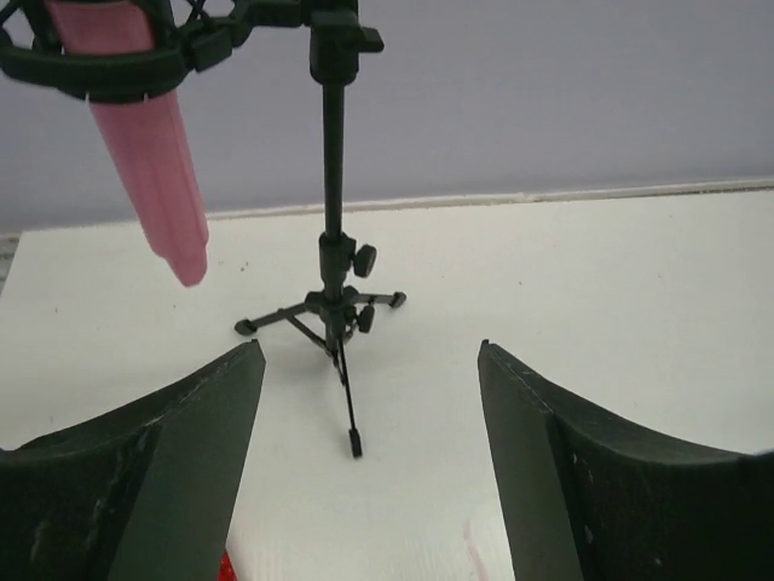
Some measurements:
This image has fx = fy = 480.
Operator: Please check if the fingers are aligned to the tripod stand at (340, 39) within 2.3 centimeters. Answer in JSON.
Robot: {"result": false}
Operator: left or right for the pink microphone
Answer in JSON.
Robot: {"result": "left"}
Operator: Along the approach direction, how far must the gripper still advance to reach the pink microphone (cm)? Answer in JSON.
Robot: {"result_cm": 8.8}
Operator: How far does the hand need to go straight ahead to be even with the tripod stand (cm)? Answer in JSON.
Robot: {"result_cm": 11.7}
